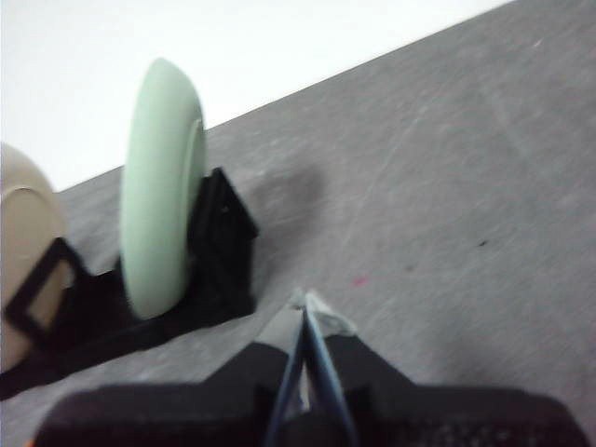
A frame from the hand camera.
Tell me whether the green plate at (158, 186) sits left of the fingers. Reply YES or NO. YES.
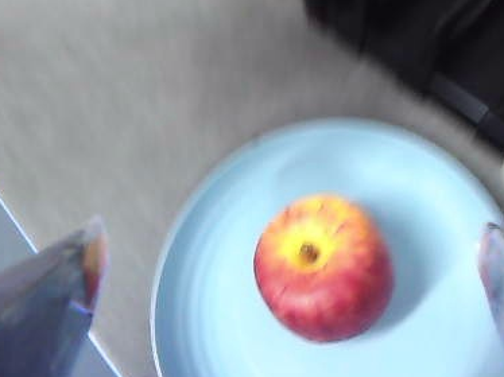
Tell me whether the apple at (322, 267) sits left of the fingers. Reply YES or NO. NO.
